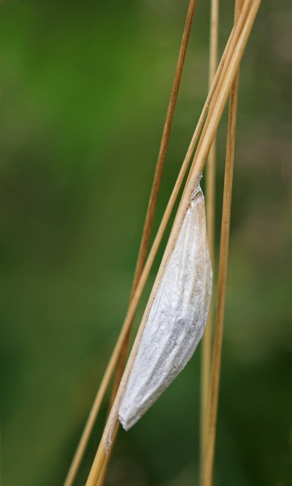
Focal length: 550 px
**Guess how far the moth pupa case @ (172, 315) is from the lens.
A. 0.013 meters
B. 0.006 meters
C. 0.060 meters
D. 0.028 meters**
C. 0.060 meters

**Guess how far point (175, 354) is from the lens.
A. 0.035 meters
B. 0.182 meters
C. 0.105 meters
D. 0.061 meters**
D. 0.061 meters

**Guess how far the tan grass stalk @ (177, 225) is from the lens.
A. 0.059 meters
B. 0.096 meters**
A. 0.059 meters

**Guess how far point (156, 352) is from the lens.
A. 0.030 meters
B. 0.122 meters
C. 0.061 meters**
C. 0.061 meters

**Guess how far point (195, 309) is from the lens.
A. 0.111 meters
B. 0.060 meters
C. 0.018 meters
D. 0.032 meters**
B. 0.060 meters

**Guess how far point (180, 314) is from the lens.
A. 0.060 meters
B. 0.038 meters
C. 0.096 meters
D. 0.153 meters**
A. 0.060 meters

